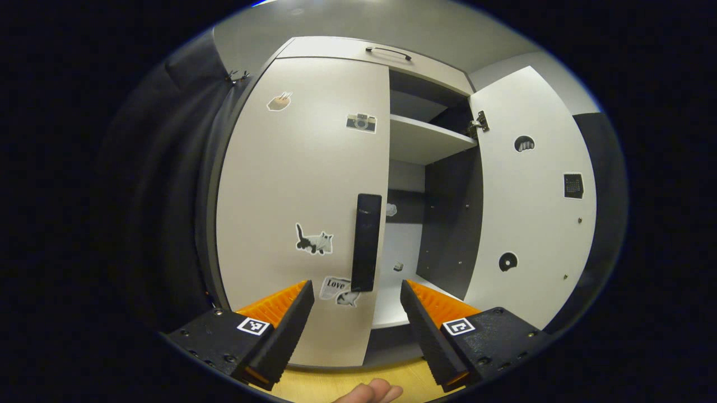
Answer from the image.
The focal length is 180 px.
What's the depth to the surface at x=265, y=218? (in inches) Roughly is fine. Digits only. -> 8
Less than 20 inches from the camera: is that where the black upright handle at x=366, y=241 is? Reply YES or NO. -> YES
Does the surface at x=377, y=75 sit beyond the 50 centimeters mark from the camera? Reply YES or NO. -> NO
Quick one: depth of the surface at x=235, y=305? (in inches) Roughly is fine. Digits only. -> 7
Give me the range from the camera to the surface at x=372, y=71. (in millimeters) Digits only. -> 254
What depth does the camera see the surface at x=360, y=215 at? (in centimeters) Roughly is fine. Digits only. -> 20
